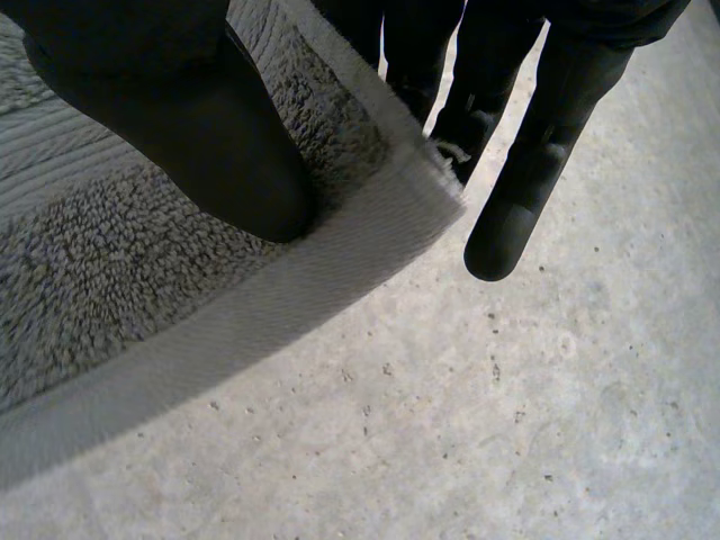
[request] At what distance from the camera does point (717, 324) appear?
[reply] 84.9 cm
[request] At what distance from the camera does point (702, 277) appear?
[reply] 85.5 cm
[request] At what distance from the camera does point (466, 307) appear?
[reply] 64.1 cm
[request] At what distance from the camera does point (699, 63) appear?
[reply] 95.8 cm
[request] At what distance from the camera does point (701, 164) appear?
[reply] 90.8 cm
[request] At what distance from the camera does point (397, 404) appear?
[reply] 57.7 cm
